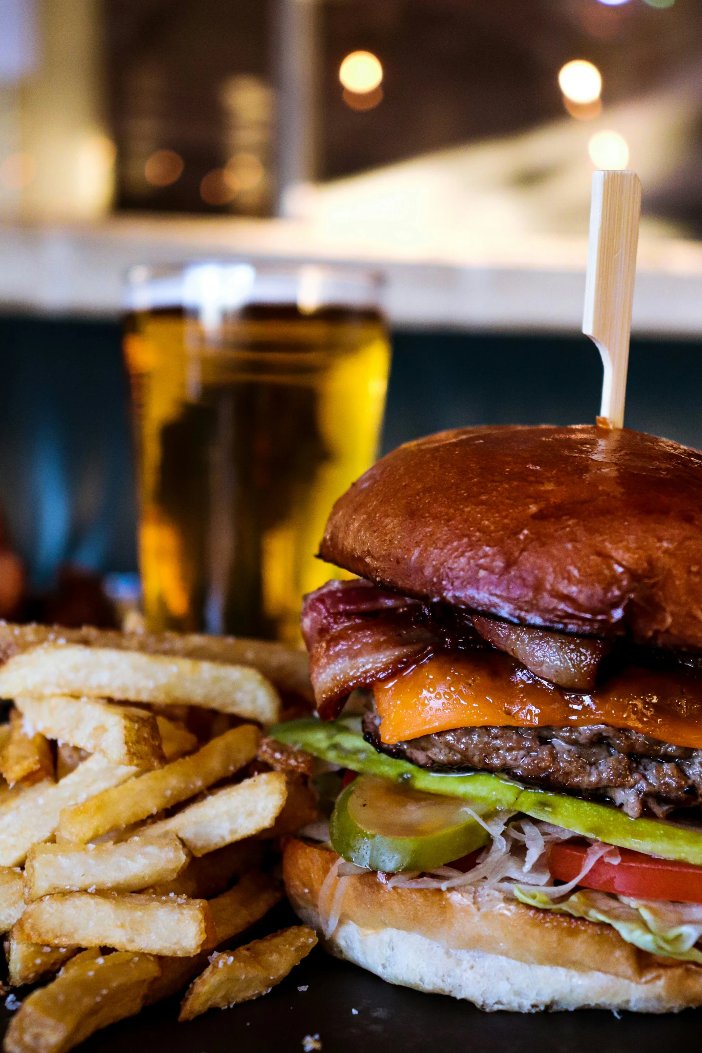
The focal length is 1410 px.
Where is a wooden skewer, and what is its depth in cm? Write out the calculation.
Location: (613, 283)
Endpoints: (609, 426), (615, 172)
Size in the image = sqrt((615 - 609)**2 + (426 - 172)**2) = 254 px
Actual size ~ 6.4 cm
Distance = focal length * actual size / size in the image = 1410 * 6.4 / 254 = 35.5 cm
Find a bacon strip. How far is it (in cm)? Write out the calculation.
Location: (414, 635)
Endpoints: (302, 633), (605, 652)
Size in the image = sqrt((605 - 302)**2 + (652 - 633)**2) = 304 px
Actual size ~ 7.5 cm
Distance = focal length * actual size / size in the image = 1410 * 7.5 / 304 = 34.8 cm
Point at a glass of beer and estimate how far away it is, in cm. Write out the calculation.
Location: (247, 433)
Endpoints: (216, 632), (273, 269)
Size in the image = sqrt((273 - 216)**2 + (632 - 269)**2) = 367 px
Actual size ~ 12.8 cm
Distance = focal length * actual size / size in the image = 1410 * 12.8 / 367 = 49.2 cm
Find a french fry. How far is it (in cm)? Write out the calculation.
Location: (160, 787)
Endpoints: (0, 830), (259, 737)
Size in the image = sqrt((259 - 0)**2 + (830 - 737)**2) = 275 px
Actual size ~ 6.6 cm
Distance = focal length * actual size / size in the image = 1410 * 6.6 / 275 = 33.8 cm
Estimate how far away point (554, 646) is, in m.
0.31
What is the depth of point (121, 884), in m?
0.32
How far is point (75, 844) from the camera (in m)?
0.33
